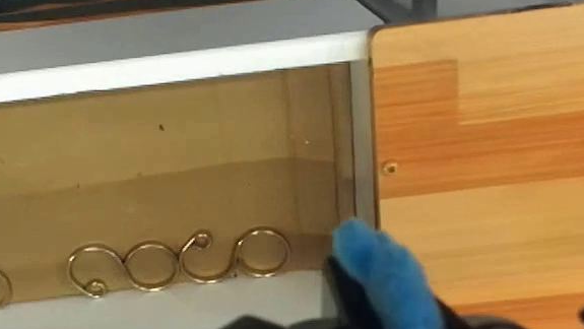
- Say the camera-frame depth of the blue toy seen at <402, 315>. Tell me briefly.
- About 13.8 centimeters.
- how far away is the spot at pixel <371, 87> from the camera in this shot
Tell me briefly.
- Depth: 33.6 centimeters.
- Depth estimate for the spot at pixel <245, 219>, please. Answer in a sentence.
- Its depth is about 45.2 centimeters.
